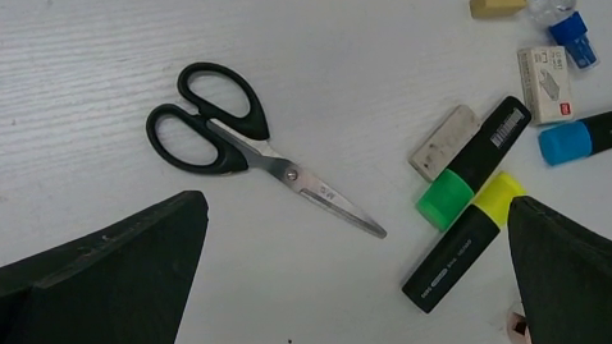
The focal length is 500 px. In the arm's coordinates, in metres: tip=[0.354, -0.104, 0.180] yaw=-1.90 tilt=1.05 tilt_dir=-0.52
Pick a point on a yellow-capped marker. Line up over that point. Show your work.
Yellow-capped marker: pixel (482, 221)
Going straight down, the gripper lands at: (281, 209)
Gap right in the image ≈ 0.127 m
Gap up in the image ≈ -0.007 m
Image right, in the arm's axes = (cos(yaw), sin(yaw)) = (cos(-1.90), sin(-1.90)) = (-0.323, -0.946)
Image up, in the arm's axes = (-sin(yaw), cos(yaw)) = (0.946, -0.323)
Move = gap right * image right + gap up * image up = 0.127 * (-0.323, -0.946) + (-0.007) * (0.946, -0.323) = (-0.048, -0.118) m
Target = tip + move = (0.354, -0.104) + (-0.048, -0.118) = (0.306, -0.222) m
Length of the move = sqrt((-0.048)^2 + (-0.118)^2) = 0.127 m
Already lined up (within 0.02 m)? 0.127 >= 0.02, so no
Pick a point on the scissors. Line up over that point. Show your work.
Scissors: pixel (240, 140)
Going straight down, the gripper lands at: (281, 209)
Gap right in the image ≈ -0.025 m
Gap up in the image ≈ 0.040 m
Image right, in the arm's axes = (cos(yaw), sin(yaw)) = (cos(-1.90), sin(-1.90)) = (-0.323, -0.946)
Image up, in the arm's axes = (-sin(yaw), cos(yaw)) = (0.946, -0.323)
Move = gap right * image right + gap up * image up = -0.025 * (-0.323, -0.946) + 0.040 * (0.946, -0.323) = (0.046, 0.011) m
Target = tip + move = (0.354, -0.104) + (0.046, 0.011) = (0.400, -0.093) m
Length of the move = sqrt(0.046^2 + 0.011^2) = 0.047 m
Already lined up (within 0.02 m)? 0.047 >= 0.02, so no
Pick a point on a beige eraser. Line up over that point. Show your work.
Beige eraser: pixel (493, 4)
Going straight down, the gripper lands at: (281, 209)
Gap right in the image ≈ 0.133 m
Gap up in the image ≈ 0.136 m
Image right, in the arm's axes = (cos(yaw), sin(yaw)) = (cos(-1.90), sin(-1.90)) = (-0.323, -0.946)
Image up, in the arm's axes = (-sin(yaw), cos(yaw)) = (0.946, -0.323)
Move = gap right * image right + gap up * image up = 0.133 * (-0.323, -0.946) + 0.136 * (0.946, -0.323) = (0.086, -0.170) m
Target = tip + move = (0.354, -0.104) + (0.086, -0.170) = (0.440, -0.274) m
Length of the move = sqrt(0.086^2 + (-0.170)^2) = 0.191 m
Already lined up (within 0.02 m)? 0.191 >= 0.02, so no
